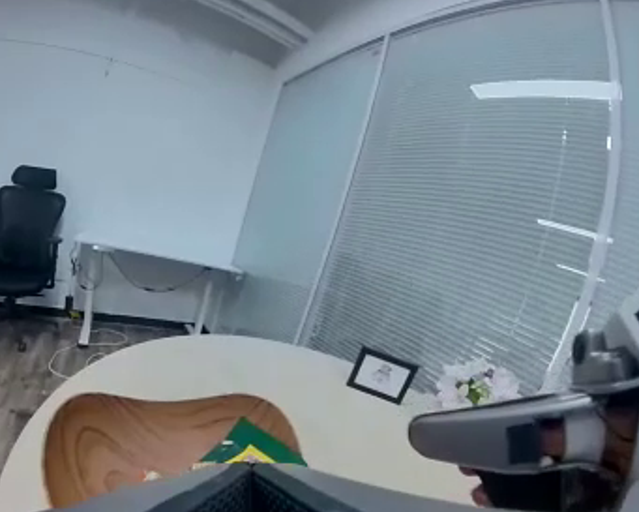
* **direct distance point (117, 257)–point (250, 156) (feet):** 4.4
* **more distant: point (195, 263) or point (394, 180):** point (195, 263)
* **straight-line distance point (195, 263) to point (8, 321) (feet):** 4.9
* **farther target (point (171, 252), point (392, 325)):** point (171, 252)
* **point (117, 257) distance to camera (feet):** 5.7
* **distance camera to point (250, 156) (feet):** 7.7
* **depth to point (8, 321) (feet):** 4.0
